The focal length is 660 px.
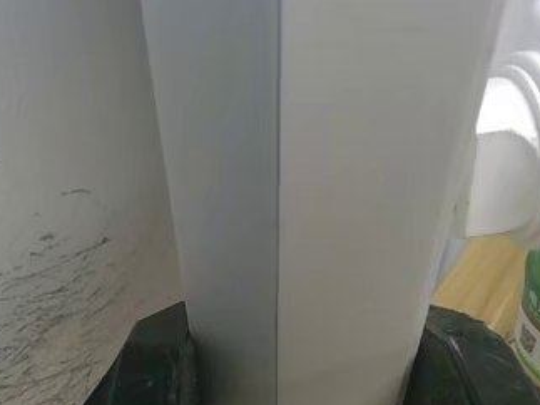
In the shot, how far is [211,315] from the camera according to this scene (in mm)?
75

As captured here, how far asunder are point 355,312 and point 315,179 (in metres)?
0.02

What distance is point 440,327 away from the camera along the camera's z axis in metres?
0.08

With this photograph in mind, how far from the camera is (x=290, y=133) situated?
0.06 meters

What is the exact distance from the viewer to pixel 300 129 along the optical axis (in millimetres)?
62

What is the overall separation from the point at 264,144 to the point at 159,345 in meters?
0.03

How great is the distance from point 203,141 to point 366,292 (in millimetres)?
24

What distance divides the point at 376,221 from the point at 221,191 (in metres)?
0.02

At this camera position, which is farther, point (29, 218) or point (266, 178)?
point (29, 218)

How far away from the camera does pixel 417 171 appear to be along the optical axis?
6.5cm

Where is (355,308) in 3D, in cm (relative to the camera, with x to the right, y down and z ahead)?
(0.9, 1.2, 7.2)

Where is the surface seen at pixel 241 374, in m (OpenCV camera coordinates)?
(-0.004, 0.021, 0.079)

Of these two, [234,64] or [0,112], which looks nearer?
[234,64]

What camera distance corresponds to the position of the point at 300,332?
74 millimetres

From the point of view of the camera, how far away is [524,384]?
0.07m

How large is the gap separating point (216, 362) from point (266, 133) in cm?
3.2

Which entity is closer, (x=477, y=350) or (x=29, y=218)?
(x=477, y=350)

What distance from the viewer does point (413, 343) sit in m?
0.08

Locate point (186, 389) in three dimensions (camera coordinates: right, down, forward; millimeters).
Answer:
(-10, 21, 73)

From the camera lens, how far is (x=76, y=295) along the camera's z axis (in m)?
0.15
